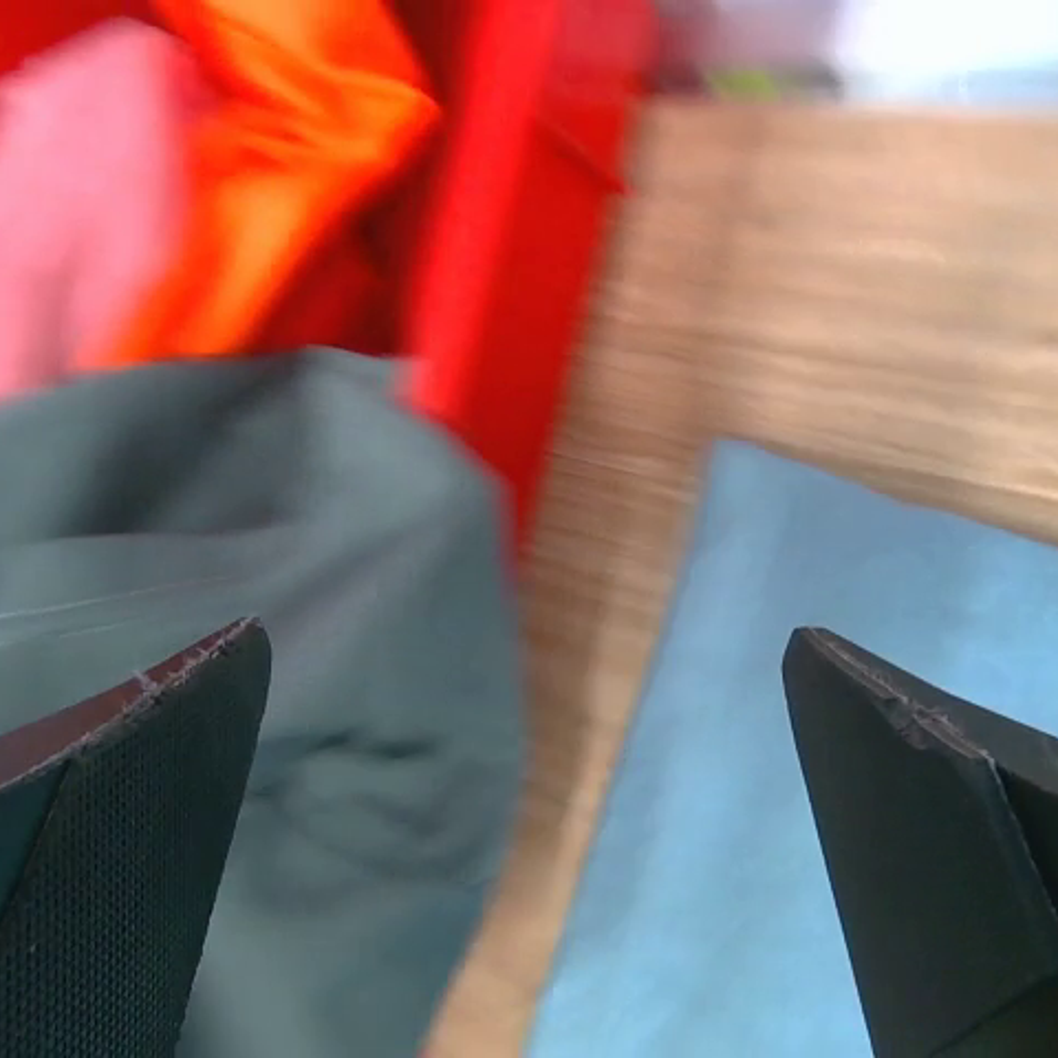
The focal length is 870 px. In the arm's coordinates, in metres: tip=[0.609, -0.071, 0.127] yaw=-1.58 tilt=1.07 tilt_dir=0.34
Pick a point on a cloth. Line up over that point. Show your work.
Cloth: pixel (702, 942)
Spot straight below the gripper: (744, 630)
Offset right in the picture ≈ -0.014 m
Offset up in the picture ≈ -0.089 m
Picture right, in the arm's axes = (cos(yaw), sin(yaw)) = (cos(-1.58), sin(-1.58)) = (-0.009, -1.000)
Picture up, in the arm's axes = (-sin(yaw), cos(yaw)) = (1.000, -0.009)
Move = offset right × picture right + offset up × picture up = -0.014 × (-0.009, -1.000) + (-0.089) × (1.000, -0.009) = (-0.089, 0.015) m
New position = tip + move = (0.609, -0.071) + (-0.089, 0.015) = (0.520, -0.056) m
Distance to move = √((-0.089)² + 0.015²) = 0.090 m
Already lined up (within 0.02 m)? 0.090 ≥ 0.02, so no
